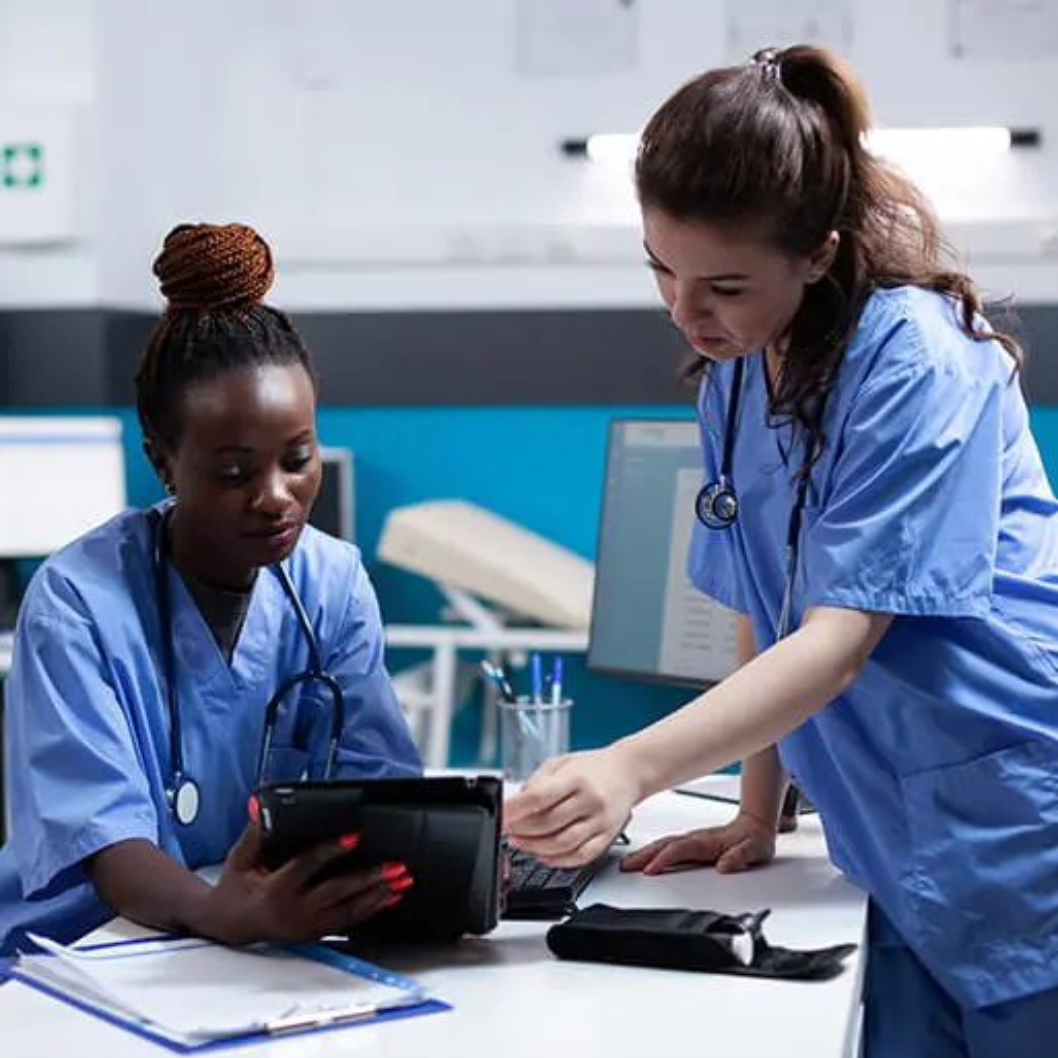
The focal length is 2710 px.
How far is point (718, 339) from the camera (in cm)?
223.6
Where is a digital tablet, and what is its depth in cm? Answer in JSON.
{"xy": [405, 838], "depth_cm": 209.7}
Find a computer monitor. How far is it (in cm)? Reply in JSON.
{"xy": [654, 561], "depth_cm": 297.4}
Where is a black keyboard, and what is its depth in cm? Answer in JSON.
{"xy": [545, 885], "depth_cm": 230.2}
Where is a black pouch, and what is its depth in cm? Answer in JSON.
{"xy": [687, 941], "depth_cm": 211.1}
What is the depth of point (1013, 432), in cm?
231.7
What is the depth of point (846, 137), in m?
2.242
